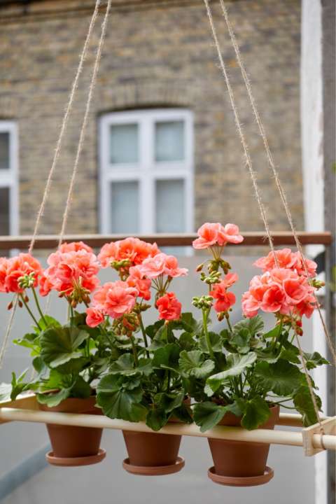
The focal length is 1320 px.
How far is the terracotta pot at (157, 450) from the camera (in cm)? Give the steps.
Edge pixels: (122, 462), (184, 463)
Physical size ≈ 11.4 cm
Apparent size = √((184 − 122)² + (463 − 462)²) = 62 px
Distance from the camera = focal length × physical size / apparent size = 1320 × 11.4 / 62 = 242.7 cm
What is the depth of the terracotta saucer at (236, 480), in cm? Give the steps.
Edge pixels: (208, 476), (273, 476)
Physical size ≈ 11.7 cm
Apparent size = 273 − 208 = 65 px
Distance from the camera = focal length × physical size / apparent size = 1320 × 11.7 / 65 = 237.6 cm
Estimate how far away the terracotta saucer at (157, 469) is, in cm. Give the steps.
Edge pixels: (122, 466), (184, 465)
Physical size ≈ 11.4 cm
Apparent size = √((184 − 122)² + (466 − 465)²) = 62 px
Distance from the camera = focal length × physical size / apparent size = 1320 × 11.4 / 62 = 242.7 cm
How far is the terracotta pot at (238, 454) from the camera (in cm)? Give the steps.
Edge pixels: (231, 413), (231, 486)
Physical size ≈ 13.0 cm
Apparent size = 486 − 413 = 73 px
Distance from the camera = focal length × physical size / apparent size = 1320 × 13.0 / 73 = 235.1 cm
